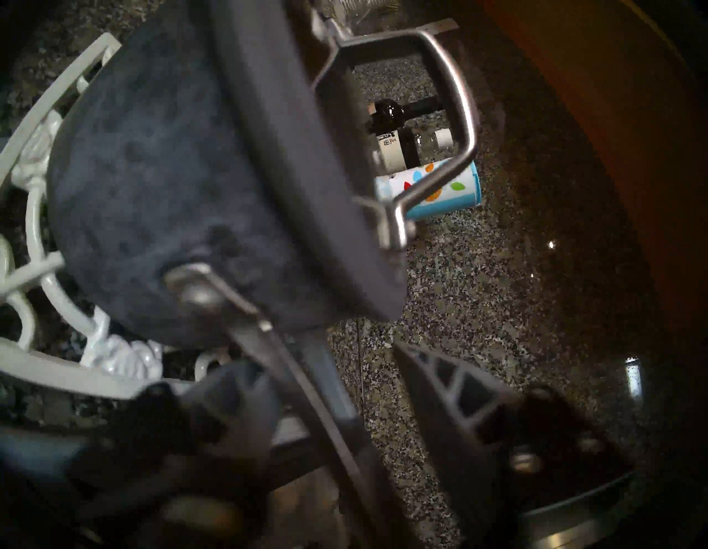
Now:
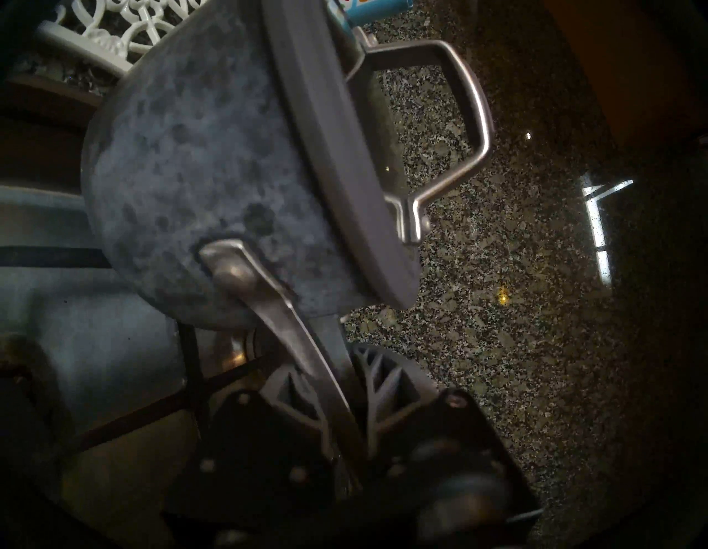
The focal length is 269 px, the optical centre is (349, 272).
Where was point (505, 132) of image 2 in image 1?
[566, 338]
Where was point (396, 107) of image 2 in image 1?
[449, 298]
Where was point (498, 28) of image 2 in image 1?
[559, 211]
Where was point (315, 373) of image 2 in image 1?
moved
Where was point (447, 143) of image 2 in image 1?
[504, 346]
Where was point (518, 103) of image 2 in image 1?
[580, 305]
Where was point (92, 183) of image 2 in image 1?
moved
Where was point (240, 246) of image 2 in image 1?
moved
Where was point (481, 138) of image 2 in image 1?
moved
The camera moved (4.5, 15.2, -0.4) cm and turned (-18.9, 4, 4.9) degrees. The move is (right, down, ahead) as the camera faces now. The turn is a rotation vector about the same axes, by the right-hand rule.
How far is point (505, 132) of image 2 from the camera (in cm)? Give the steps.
Same point in image 1: (566, 338)
Lens distortion: too large to triangulate
Depth by eye ≈ 34.9 cm
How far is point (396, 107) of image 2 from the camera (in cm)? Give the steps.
Same point in image 1: (449, 298)
Lens distortion: too large to triangulate
Depth by eye ≈ 39.9 cm
